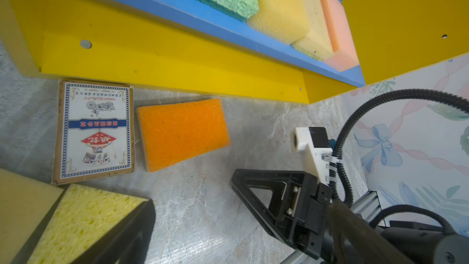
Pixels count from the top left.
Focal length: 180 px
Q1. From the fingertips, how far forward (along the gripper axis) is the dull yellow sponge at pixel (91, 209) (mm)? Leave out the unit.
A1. 46

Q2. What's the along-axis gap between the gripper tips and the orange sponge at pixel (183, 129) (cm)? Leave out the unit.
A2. 13.5

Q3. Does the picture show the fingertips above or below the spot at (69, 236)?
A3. above

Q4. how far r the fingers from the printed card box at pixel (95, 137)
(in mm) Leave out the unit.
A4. 162

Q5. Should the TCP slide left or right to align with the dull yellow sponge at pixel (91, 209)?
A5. left

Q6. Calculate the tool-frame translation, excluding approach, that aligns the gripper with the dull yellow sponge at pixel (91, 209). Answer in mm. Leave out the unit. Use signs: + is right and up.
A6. (-132, -61)

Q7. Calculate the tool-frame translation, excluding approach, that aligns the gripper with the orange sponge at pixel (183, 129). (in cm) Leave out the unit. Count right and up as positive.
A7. (-7.2, -4.2)

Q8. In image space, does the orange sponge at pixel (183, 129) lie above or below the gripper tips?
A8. above

